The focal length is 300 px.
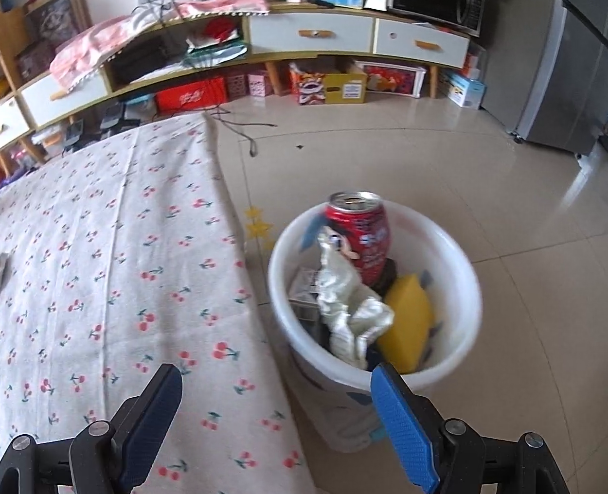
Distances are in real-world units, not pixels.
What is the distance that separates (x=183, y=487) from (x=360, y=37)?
51.43 inches

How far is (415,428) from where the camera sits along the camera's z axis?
6.8 centimetres

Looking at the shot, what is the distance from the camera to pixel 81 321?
7.39 inches

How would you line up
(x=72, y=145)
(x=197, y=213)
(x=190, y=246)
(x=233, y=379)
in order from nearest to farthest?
(x=233, y=379)
(x=190, y=246)
(x=197, y=213)
(x=72, y=145)

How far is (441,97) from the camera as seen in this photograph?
49.97 inches

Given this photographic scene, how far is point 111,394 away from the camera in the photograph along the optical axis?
155mm

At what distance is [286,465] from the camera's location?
0.141 metres

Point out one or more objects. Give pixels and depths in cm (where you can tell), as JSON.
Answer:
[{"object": "yellow sponge", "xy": [407, 319], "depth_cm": 25.0}, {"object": "white bin", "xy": [465, 336], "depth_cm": 20.6}, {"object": "grey fridge", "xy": [587, 59]}, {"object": "red can", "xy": [361, 237], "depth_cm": 24.8}]

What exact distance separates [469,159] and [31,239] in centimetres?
117.2

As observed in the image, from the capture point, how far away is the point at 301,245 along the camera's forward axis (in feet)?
0.911

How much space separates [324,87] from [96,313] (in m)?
1.098

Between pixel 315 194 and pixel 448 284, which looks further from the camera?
pixel 315 194

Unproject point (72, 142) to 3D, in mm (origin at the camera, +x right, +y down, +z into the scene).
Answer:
(-848, -438, 837)

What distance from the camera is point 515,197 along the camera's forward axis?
822mm

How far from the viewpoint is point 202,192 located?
11.23 inches

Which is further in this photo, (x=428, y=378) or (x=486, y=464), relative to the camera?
(x=428, y=378)

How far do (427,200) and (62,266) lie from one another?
2.602ft

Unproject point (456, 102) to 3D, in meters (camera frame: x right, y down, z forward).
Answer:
(0.777, -0.753, 1.254)
